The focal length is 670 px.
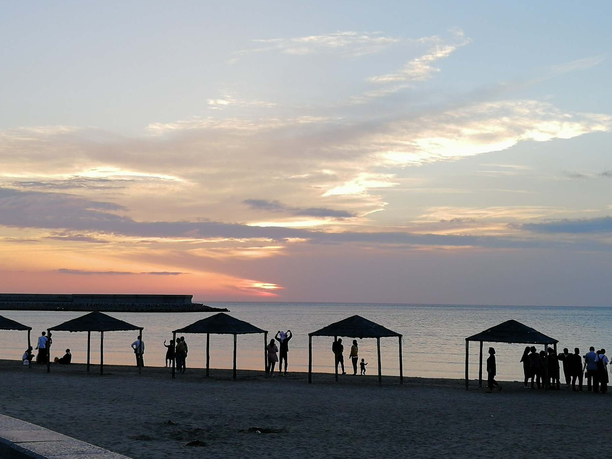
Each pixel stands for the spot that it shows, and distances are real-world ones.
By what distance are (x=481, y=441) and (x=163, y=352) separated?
44630 mm

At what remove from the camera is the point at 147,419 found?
16.1 meters

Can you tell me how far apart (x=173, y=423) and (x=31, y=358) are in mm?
20190

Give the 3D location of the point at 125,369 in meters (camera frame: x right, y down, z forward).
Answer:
(-8.69, 6.75, 32.64)

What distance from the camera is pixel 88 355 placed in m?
29.9

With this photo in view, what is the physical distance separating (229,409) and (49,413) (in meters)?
4.56

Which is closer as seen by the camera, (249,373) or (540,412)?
(540,412)

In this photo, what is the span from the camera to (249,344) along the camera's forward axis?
70853 millimetres

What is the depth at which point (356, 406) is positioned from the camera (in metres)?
19.6

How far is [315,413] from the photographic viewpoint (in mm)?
18075

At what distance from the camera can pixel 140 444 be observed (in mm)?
12964

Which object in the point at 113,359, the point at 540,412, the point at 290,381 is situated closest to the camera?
the point at 540,412

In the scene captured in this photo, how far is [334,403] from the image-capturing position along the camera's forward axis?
796 inches

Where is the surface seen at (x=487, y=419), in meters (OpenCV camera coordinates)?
(4.75, 4.99, 17.68)

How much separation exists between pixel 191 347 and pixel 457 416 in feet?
160

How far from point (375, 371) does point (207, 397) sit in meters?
21.6

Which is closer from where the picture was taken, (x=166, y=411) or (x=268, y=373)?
(x=166, y=411)

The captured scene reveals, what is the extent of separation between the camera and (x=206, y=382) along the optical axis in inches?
1019

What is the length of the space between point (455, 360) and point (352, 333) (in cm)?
2770

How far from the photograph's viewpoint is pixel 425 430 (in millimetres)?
15785

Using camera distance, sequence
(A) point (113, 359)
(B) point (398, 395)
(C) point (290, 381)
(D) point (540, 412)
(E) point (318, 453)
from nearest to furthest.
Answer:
(E) point (318, 453)
(D) point (540, 412)
(B) point (398, 395)
(C) point (290, 381)
(A) point (113, 359)

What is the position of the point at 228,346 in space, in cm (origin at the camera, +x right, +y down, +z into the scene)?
(-773, 1164, 6705)

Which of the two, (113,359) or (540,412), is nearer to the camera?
(540,412)
